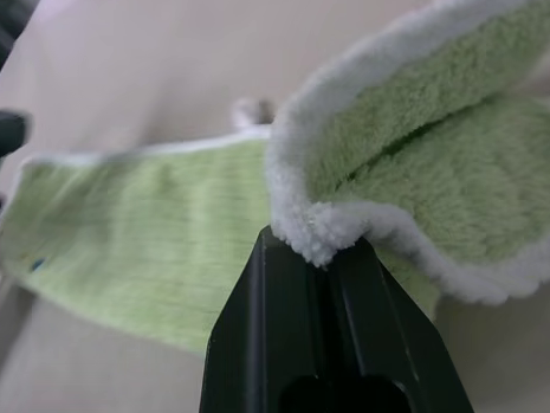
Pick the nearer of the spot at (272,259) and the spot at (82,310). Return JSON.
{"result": "spot at (272,259)"}
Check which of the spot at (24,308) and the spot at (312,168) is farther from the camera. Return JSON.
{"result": "spot at (24,308)"}
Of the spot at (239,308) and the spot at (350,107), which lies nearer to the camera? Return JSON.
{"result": "spot at (239,308)"}
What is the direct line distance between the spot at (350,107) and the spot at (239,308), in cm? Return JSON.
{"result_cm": 4.5}
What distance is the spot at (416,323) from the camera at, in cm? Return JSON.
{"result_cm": 6.6}
